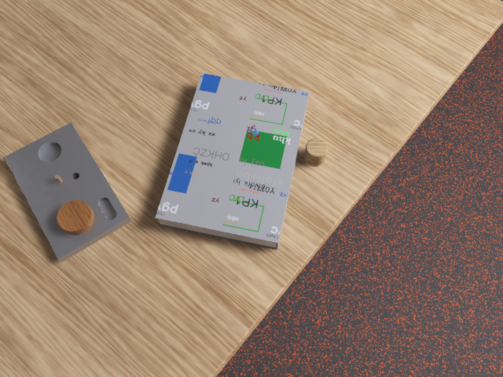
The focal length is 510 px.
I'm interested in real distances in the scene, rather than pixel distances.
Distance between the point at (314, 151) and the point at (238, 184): 10 cm
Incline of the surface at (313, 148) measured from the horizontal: 0°
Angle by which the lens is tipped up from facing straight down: 25°
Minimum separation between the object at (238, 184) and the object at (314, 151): 1 cm
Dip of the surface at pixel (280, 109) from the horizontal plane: 0°
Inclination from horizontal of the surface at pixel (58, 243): 0°
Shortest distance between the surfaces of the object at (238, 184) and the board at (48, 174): 3 cm
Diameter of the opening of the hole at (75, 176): 1 cm
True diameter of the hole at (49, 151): 3 cm
